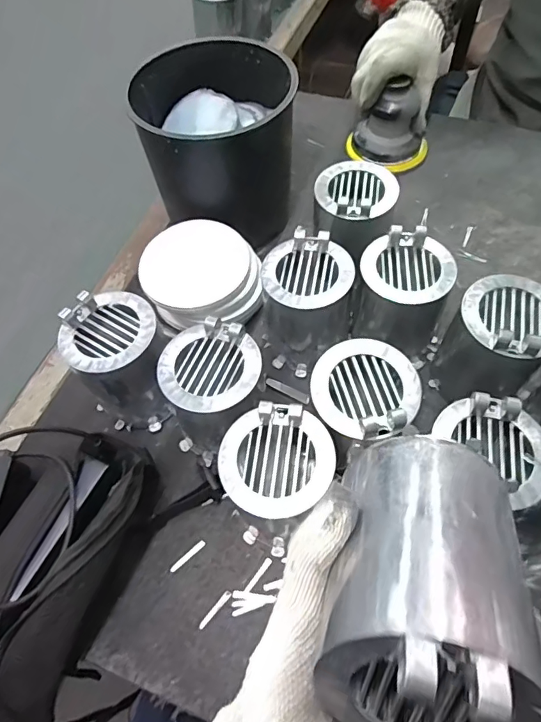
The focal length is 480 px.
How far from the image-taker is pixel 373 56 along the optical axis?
0.635 meters

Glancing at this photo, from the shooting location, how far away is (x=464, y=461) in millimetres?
240

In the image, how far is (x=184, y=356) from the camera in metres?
0.415

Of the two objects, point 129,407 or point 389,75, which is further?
point 389,75

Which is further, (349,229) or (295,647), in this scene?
(349,229)

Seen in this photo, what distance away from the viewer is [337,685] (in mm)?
190

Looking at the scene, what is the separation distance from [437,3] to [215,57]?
33.4cm

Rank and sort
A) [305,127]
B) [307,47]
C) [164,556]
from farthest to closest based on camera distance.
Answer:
[307,47], [305,127], [164,556]

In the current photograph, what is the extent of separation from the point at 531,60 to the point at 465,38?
946 millimetres

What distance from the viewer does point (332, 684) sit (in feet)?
0.624

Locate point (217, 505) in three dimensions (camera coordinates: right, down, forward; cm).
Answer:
(-5.0, 13.8, 45.5)

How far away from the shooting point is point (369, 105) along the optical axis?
0.639 meters

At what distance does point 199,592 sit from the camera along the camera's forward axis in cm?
42.1

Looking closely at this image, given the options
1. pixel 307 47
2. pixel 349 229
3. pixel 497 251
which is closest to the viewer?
pixel 349 229

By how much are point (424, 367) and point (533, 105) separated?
1.664 feet

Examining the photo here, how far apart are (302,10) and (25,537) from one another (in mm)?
1051

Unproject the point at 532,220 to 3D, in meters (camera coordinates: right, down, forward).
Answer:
(0.343, -0.184, 0.627)

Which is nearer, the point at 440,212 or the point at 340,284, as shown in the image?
the point at 340,284

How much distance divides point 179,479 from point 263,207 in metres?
0.344

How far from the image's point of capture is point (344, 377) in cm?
39.3

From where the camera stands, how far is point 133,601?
0.418m

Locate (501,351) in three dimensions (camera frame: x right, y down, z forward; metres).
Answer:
(0.192, -0.008, 0.399)

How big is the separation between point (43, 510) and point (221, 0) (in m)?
0.870
